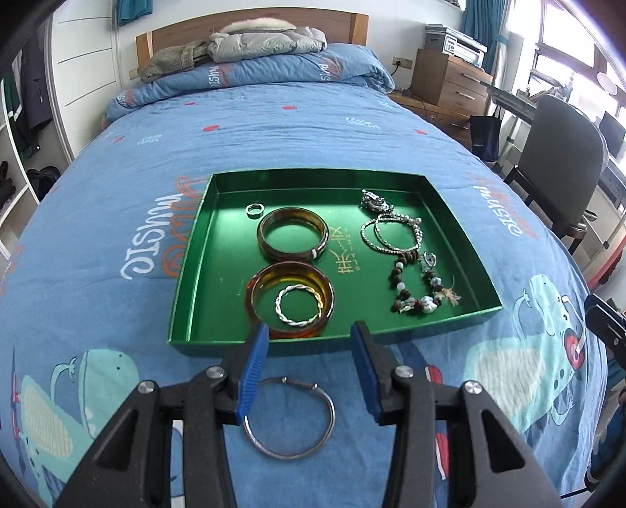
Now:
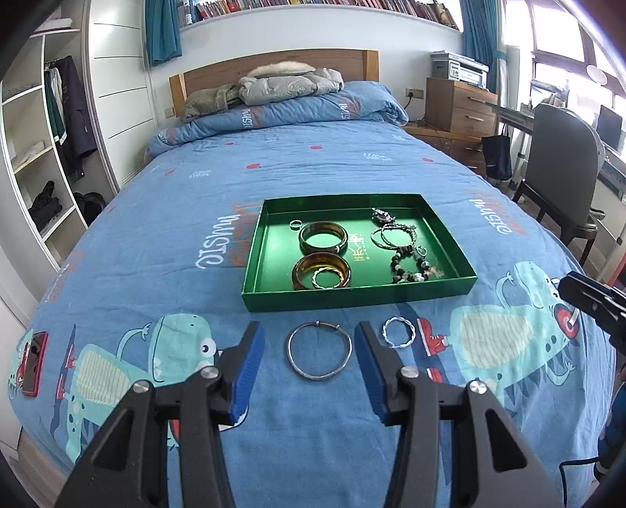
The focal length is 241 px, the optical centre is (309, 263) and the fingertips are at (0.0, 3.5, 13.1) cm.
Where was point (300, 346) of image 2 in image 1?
[262, 414]
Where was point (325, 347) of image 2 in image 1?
[297, 416]
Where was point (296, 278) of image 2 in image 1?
[251, 306]
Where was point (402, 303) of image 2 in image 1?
[405, 343]
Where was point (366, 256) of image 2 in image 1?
[354, 265]
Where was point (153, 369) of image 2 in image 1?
[87, 423]
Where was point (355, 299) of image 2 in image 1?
[339, 342]
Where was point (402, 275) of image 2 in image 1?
[407, 300]
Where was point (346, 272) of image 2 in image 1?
[327, 296]
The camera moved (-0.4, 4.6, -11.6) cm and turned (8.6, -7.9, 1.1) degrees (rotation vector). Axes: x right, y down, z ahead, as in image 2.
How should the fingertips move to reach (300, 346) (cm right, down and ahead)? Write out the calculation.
In image 1: (262, 414)
Lens distortion: too large to triangulate
Estimated depth ~ 25.5 cm
Right of the camera ~ -1.0 cm
Down from the camera ~ 9.2 cm
Offset = (right, down, depth) - fingertips = (-1.0, 9.2, 25.5) - (0.0, 3.5, 13.1) = (-1.0, 5.7, 12.4) cm
Between the fingers? no
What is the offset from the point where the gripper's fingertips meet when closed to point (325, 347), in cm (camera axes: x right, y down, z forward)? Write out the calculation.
In image 1: (297, 416)
Lens distortion: too large to triangulate
Estimated depth ~ 25.2 cm
Right of the camera ~ 1.7 cm
Down from the camera ~ 9.3 cm
Offset = (right, down, depth) - fingertips = (1.7, 9.3, 25.2) - (0.0, 3.5, 13.1) = (1.7, 5.8, 12.1) cm
Between the fingers? no
